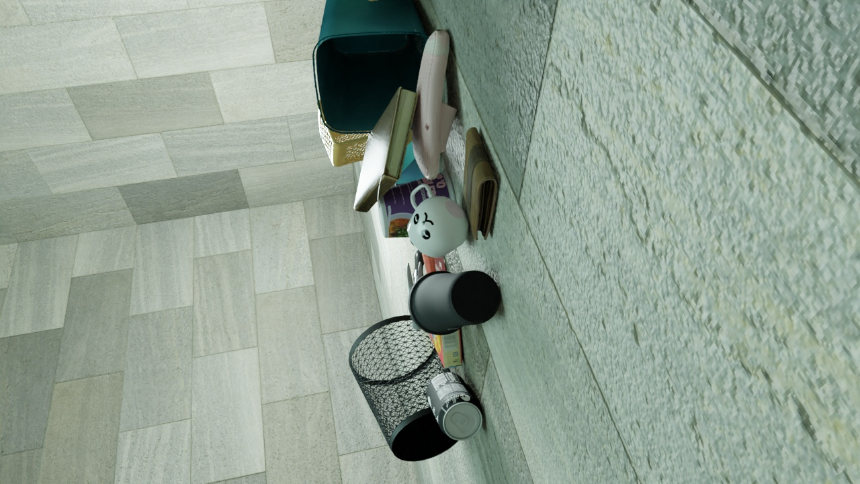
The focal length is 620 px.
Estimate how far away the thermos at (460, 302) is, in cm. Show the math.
Edges: (408, 302), (501, 302)
Physical size across the line of sight: about 14.1 cm
Size in the image = 501 - 408 = 93 px
Distance from the camera = focal length * physical size / size in the image = 620 * 14.1 / 93 = 94.0 cm
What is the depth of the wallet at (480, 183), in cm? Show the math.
Edges: (478, 131), (473, 239)
Physical size across the line of sight: about 14.4 cm
Size in the image = sqrt((478 - 473)^2 + (239 - 131)^2) = 108 px
Distance from the camera = focal length * physical size / size in the image = 620 * 14.4 / 108 = 82.7 cm
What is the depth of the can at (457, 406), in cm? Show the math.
Edges: (434, 376), (472, 436)
Physical size across the line of sight: about 13.0 cm
Size in the image = sqrt((472 - 434)^2 + (436 - 376)^2) = 71 px
Distance from the camera = focal length * physical size / size in the image = 620 * 13.0 / 71 = 113.5 cm
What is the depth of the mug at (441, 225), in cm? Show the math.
Edges: (429, 185), (429, 257)
Physical size across the line of sight: about 11.2 cm
Size in the image = 257 - 185 = 72 px
Distance from the camera = focal length * physical size / size in the image = 620 * 11.2 / 72 = 96.4 cm
